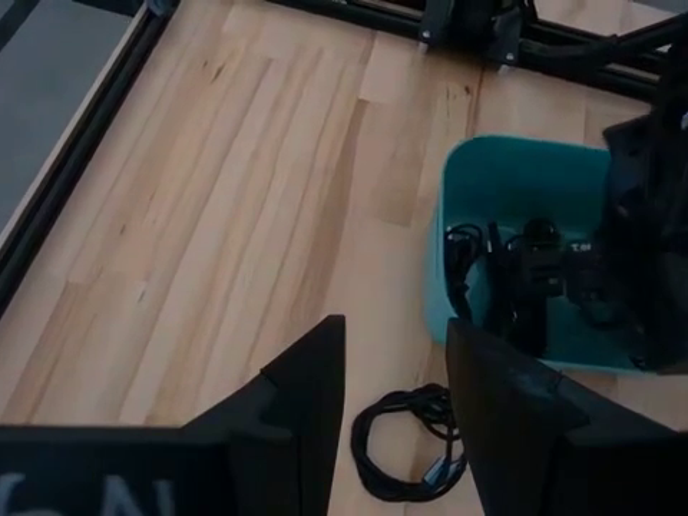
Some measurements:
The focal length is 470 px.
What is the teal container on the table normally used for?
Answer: Holding or storing items
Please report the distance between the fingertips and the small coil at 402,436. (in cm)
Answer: 33.2
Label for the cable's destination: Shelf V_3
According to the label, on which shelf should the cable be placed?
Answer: Shelf V_3
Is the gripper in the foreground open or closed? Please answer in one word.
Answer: Open
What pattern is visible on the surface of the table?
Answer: Wood grain in long strips
